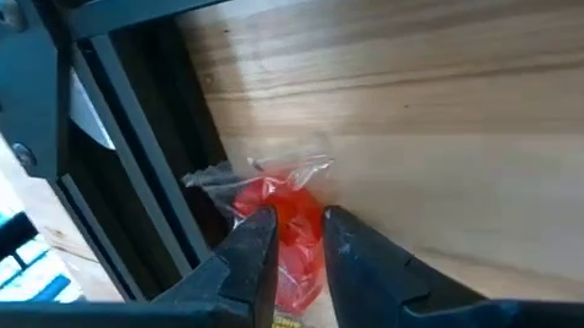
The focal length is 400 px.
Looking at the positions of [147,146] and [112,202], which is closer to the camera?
[147,146]

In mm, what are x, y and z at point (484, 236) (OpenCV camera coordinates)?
(42, 16, 90)

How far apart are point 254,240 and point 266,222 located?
0.036 feet

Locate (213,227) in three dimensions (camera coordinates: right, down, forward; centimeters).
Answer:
(-2.2, 1.8, 11.1)

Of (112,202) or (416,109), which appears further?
(112,202)

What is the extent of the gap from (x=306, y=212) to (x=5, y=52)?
0.089 metres

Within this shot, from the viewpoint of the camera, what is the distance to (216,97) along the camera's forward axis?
0.104m

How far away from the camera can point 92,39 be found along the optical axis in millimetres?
84

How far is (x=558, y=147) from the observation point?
0.234 ft

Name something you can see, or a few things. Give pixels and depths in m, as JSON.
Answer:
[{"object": "red packet", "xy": [292, 227], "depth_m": 0.104}, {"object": "black frame rail", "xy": [126, 214], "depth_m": 0.148}]

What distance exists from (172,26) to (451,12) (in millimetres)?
63

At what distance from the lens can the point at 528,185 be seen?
0.256 feet

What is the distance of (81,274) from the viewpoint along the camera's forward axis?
0.251 meters

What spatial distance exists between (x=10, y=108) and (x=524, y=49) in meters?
0.131

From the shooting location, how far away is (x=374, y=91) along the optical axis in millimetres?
82

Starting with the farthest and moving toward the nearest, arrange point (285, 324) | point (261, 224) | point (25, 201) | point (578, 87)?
point (25, 201) → point (285, 324) → point (261, 224) → point (578, 87)

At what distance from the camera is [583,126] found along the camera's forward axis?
0.068 meters

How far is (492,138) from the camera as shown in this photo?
76 mm
